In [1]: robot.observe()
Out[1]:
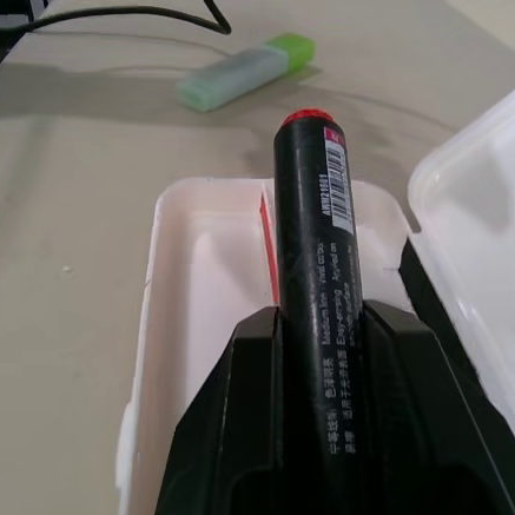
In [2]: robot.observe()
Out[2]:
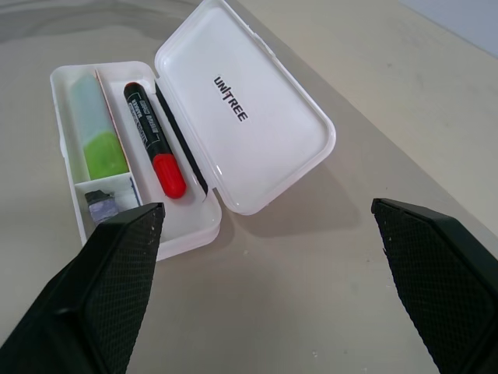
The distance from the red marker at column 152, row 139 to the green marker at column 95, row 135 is 4.1 centimeters.
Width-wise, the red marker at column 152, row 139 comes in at 1.7 centimeters.
